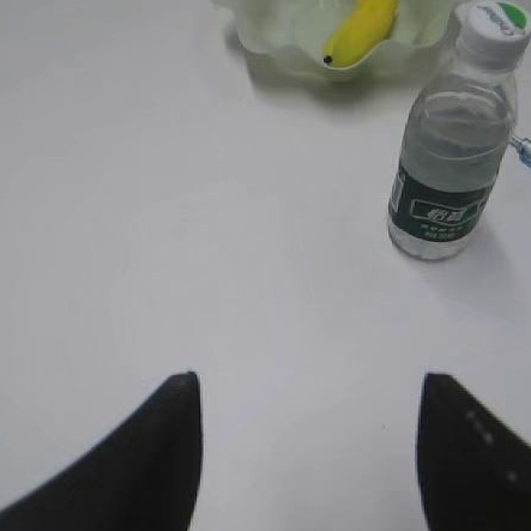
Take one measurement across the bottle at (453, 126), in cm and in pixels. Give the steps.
Real size ≈ 5.3 cm
Edge pixels: (410, 111), (506, 145)
Apparent size = sqrt((506 - 410)^2 + (145 - 111)^2) = 102 px
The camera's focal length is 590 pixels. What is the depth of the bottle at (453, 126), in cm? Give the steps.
Depth = focal length * real size / apparent size = 590 * 5.3 / 102 = 30.7 cm
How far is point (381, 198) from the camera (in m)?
0.433
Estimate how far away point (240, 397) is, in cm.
35.4
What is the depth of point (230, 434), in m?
0.342
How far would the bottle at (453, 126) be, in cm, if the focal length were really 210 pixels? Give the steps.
Depth = focal length * real size / apparent size = 210 * 5.3 / 102 = 10.9 cm
